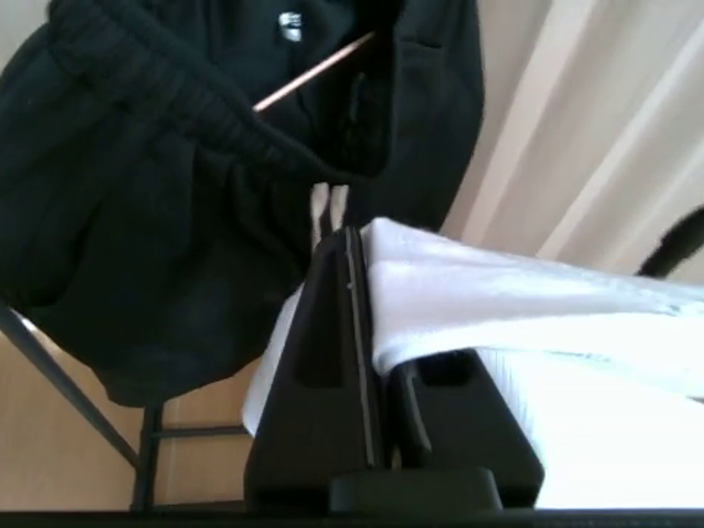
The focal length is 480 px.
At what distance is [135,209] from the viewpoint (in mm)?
242

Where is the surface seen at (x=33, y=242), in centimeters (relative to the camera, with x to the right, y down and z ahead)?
(-14.9, -1.0, 21.1)

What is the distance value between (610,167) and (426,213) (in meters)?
0.590

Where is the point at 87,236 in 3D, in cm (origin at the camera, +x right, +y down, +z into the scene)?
(-13.4, -1.4, 23.0)

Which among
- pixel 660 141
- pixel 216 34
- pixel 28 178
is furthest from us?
pixel 660 141

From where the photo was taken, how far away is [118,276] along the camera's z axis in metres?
0.255

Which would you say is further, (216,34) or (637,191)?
(637,191)

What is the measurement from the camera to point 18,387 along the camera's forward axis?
1.134 m

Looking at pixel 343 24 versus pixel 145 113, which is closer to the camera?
pixel 145 113

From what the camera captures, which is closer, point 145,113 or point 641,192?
point 145,113

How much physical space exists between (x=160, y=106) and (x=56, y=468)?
3.684 ft

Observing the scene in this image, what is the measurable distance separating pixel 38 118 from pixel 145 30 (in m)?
0.060

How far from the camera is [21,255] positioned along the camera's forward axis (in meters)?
0.211

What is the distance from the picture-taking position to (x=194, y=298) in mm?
311

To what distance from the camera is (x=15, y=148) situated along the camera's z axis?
0.191 m

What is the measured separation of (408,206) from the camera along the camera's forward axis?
0.490 m

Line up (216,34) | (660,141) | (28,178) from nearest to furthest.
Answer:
(28,178), (216,34), (660,141)

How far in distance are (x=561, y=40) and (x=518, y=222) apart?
42.5 cm

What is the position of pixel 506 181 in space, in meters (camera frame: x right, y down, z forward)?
(0.305, -0.165, 0.954)

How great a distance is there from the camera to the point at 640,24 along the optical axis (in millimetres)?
691

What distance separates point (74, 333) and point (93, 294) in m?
0.033

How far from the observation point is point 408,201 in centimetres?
48.5

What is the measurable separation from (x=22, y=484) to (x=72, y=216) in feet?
3.623
